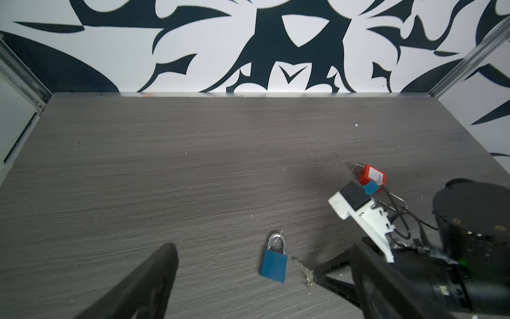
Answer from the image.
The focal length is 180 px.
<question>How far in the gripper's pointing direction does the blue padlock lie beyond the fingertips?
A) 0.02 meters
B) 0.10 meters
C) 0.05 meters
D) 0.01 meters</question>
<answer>B)</answer>
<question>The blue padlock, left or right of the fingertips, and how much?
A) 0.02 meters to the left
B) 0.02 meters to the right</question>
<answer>B)</answer>
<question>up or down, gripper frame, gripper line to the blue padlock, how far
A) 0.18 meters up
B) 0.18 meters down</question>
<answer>B)</answer>
